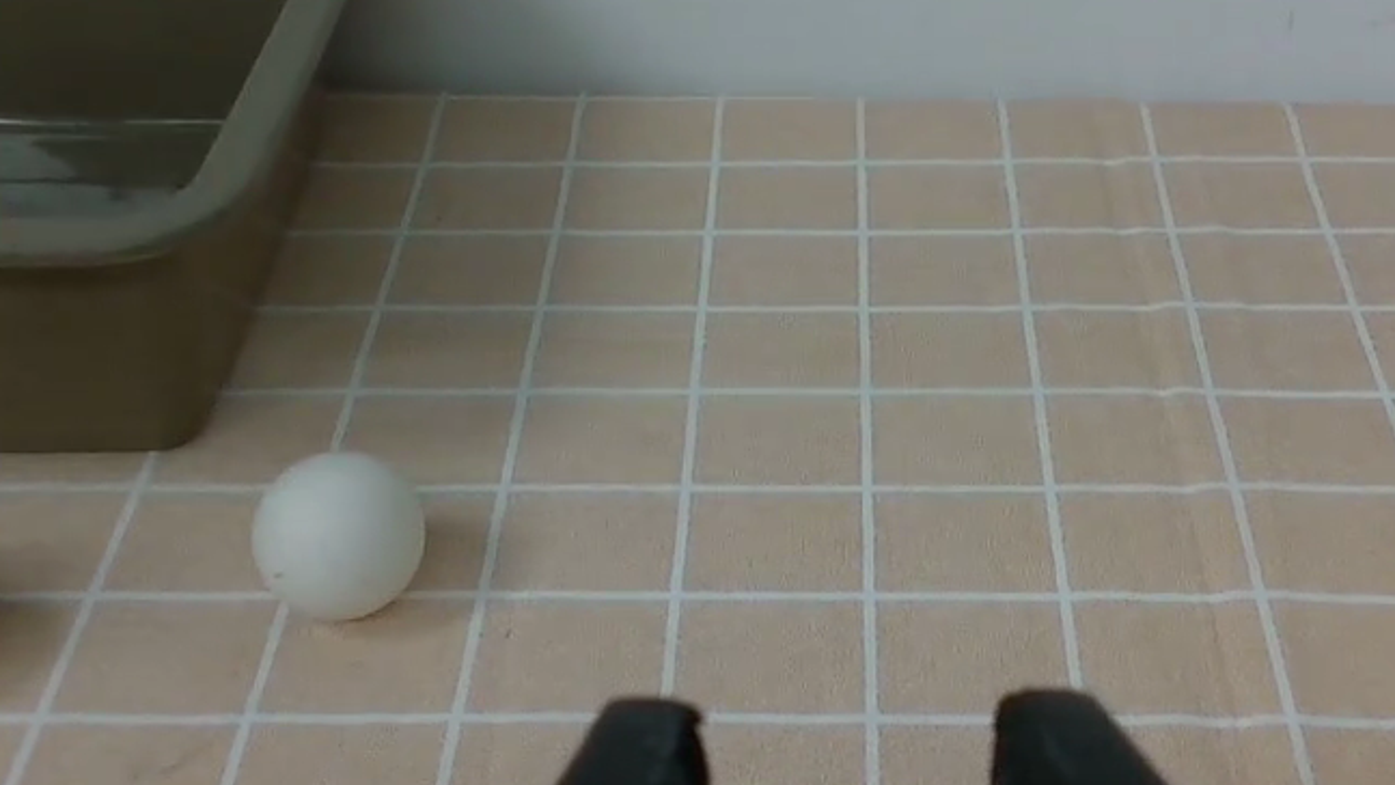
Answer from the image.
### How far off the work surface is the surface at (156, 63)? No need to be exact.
25 mm

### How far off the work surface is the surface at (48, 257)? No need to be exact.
89 mm

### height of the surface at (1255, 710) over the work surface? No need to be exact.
0 mm

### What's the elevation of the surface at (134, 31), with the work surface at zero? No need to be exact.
36 mm

